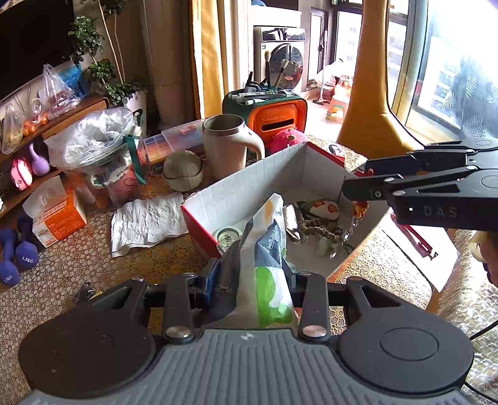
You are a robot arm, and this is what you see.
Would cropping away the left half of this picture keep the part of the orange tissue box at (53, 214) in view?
no

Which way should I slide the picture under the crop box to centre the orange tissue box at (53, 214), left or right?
right

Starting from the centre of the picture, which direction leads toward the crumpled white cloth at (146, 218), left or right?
left

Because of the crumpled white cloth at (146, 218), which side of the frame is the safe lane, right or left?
right

